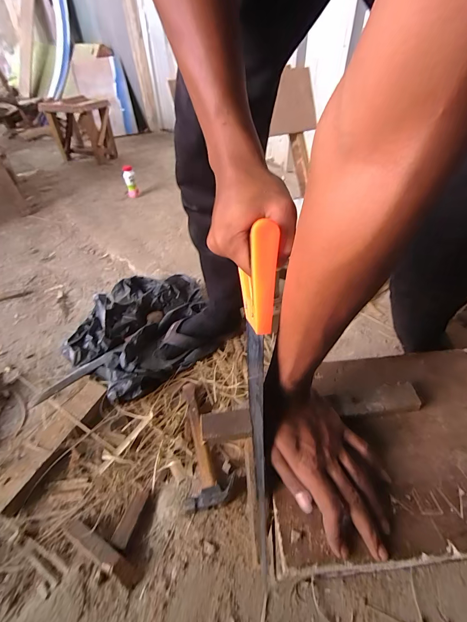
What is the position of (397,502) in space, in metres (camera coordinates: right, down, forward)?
(0.166, 0.194, 0.303)

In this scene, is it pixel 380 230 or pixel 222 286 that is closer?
pixel 380 230

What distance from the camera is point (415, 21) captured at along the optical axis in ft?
0.36

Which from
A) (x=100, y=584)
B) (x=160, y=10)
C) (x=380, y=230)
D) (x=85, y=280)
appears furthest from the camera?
(x=85, y=280)

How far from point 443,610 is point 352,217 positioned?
0.55 metres

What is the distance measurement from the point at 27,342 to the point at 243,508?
0.73 metres

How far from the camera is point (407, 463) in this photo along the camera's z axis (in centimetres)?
33.0

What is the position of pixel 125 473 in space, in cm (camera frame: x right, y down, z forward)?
(-20.1, 30.4, 56.0)

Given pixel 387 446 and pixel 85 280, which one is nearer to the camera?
pixel 387 446

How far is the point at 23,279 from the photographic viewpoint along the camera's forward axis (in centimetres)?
105.4

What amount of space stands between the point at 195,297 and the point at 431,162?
76.8 centimetres

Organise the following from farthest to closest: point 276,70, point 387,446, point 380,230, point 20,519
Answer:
point 20,519
point 276,70
point 387,446
point 380,230

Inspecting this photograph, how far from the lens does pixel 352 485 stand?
0.29 meters

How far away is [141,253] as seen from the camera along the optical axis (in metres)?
1.13

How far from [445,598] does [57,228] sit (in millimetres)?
1602

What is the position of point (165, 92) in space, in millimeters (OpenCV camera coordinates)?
(-484, -1546, 2122)

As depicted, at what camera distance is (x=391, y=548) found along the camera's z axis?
277 millimetres

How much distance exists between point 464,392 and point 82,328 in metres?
0.81

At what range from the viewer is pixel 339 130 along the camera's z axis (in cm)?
15.5

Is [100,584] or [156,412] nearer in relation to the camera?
[100,584]

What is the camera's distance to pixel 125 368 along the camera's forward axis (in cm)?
68.8

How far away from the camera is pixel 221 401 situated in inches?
25.06

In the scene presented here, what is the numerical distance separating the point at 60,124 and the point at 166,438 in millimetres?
2159
